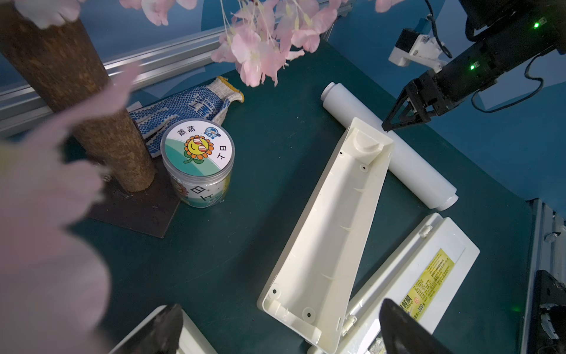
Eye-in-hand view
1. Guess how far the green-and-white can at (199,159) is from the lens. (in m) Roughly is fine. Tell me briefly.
0.22 meters.
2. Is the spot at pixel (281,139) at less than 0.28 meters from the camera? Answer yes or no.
no
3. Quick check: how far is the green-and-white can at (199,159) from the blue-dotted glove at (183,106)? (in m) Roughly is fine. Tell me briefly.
About 0.17 meters.
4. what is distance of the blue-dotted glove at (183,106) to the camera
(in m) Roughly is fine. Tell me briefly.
Estimated at 0.34 meters.
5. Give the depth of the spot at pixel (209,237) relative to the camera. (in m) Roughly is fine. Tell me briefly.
Somewhere near 0.27 meters.
